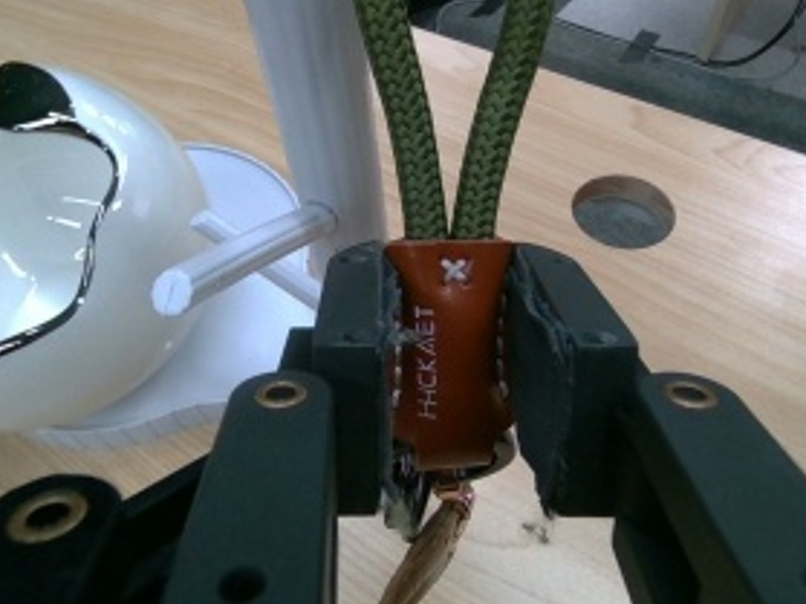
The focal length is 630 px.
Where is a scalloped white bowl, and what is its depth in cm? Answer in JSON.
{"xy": [13, 226], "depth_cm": 27.6}
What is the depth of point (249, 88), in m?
0.397
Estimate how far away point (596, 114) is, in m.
0.356
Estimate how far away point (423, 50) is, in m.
0.406
